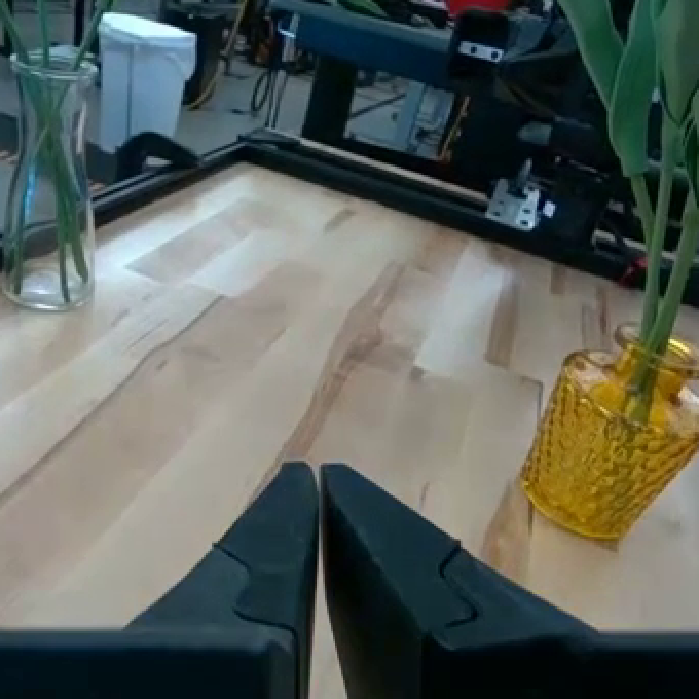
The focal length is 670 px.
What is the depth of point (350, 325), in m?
0.480
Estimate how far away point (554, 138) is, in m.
0.646
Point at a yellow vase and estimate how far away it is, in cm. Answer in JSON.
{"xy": [615, 447], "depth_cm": 30.9}
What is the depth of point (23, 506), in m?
0.281
